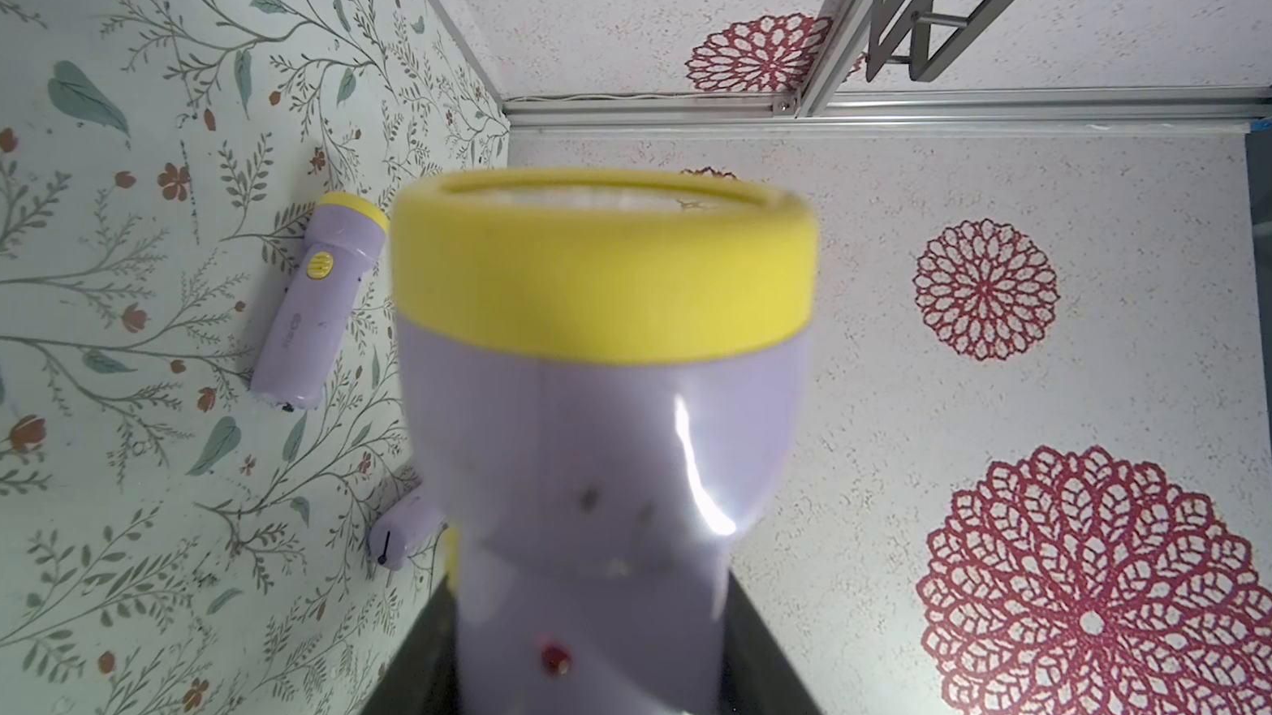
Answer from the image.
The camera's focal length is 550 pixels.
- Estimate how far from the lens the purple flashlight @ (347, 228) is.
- About 32.1 cm from the camera.
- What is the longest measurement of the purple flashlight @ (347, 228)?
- 11.7 cm, roughly.
